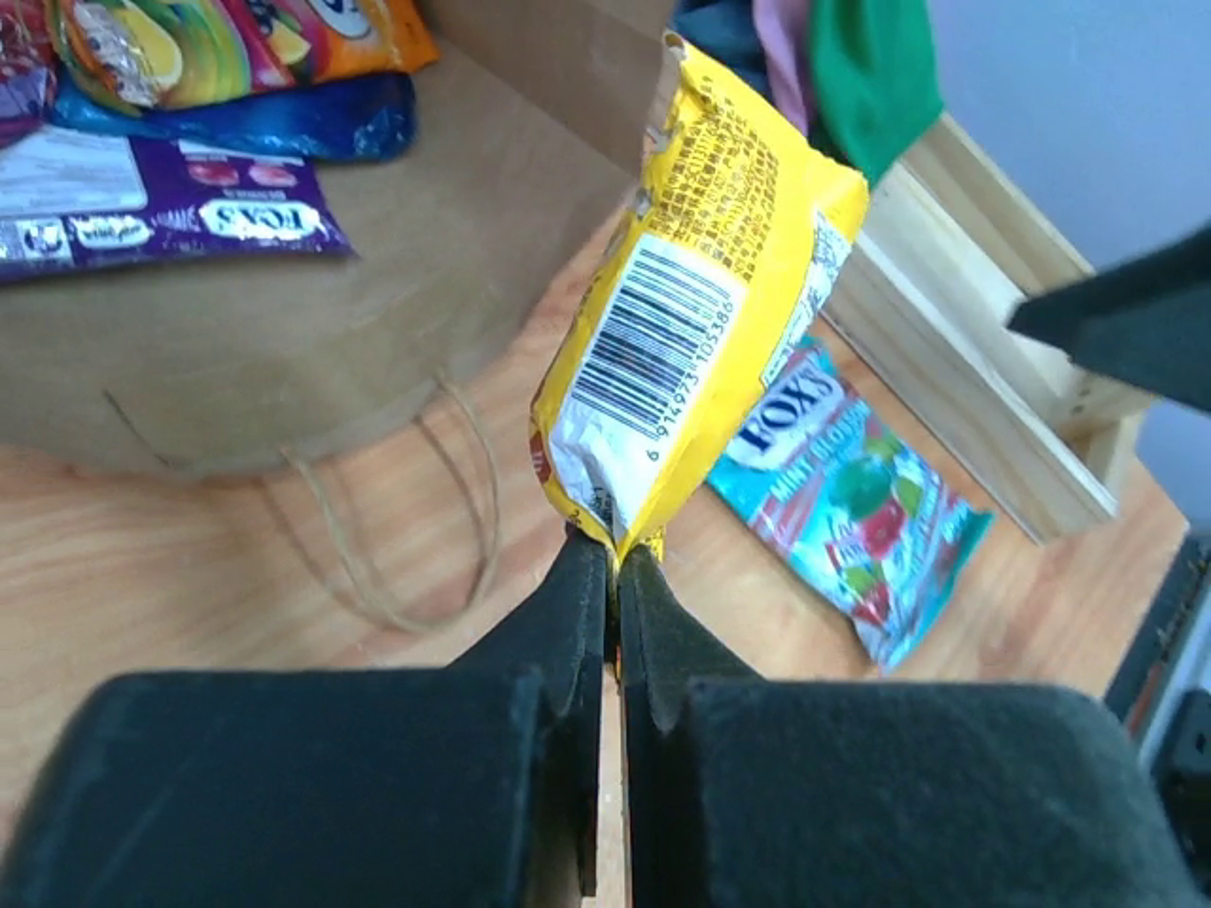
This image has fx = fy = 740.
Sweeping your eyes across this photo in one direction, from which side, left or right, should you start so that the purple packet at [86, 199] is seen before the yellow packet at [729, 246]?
Left.
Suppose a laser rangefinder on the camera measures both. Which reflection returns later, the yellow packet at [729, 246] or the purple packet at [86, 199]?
The purple packet.
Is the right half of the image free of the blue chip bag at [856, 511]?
No.
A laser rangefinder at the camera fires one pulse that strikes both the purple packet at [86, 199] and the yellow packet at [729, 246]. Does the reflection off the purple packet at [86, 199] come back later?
Yes.
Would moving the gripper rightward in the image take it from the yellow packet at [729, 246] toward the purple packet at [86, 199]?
No.
